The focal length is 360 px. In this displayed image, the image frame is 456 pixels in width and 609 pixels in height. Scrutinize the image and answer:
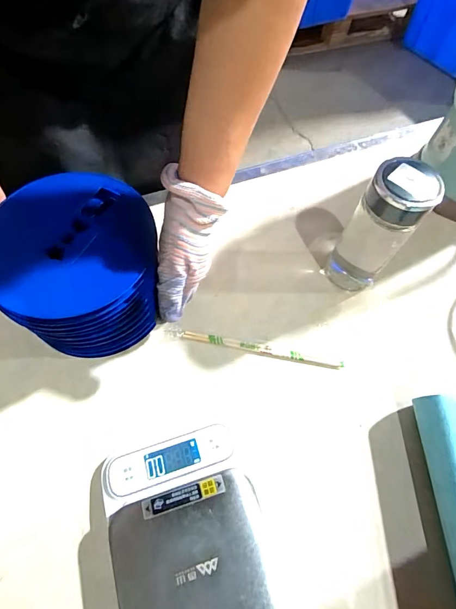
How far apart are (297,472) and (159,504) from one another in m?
0.157

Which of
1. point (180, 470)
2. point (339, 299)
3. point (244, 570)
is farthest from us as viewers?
point (339, 299)

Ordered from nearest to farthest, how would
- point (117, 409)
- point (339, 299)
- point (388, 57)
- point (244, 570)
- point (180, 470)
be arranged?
1. point (244, 570)
2. point (180, 470)
3. point (117, 409)
4. point (339, 299)
5. point (388, 57)

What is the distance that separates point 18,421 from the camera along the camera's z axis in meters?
0.401

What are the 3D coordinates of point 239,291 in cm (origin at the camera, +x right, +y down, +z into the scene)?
(1.6, -1.7, 47.8)

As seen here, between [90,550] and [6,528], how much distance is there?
0.089m

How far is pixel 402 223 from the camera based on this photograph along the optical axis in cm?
36.9

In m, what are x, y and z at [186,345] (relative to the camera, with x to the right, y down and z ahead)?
(-0.051, 0.051, 0.447)

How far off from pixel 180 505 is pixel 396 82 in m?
1.875

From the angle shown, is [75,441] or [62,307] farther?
[75,441]

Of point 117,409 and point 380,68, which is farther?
point 380,68

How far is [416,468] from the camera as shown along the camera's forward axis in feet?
1.276

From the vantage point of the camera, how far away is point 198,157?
0.318 m

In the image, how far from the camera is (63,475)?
0.382m

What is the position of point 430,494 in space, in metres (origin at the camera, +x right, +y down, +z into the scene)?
(0.209, 0.197, 0.373)

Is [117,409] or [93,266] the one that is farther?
[117,409]

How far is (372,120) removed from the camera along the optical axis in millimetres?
1433

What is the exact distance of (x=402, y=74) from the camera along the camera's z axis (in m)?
1.563

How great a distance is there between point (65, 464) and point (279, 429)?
0.788 ft

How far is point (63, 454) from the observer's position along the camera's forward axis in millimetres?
392

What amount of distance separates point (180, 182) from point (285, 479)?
0.332m

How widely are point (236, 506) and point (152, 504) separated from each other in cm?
8.1

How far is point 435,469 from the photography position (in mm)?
367
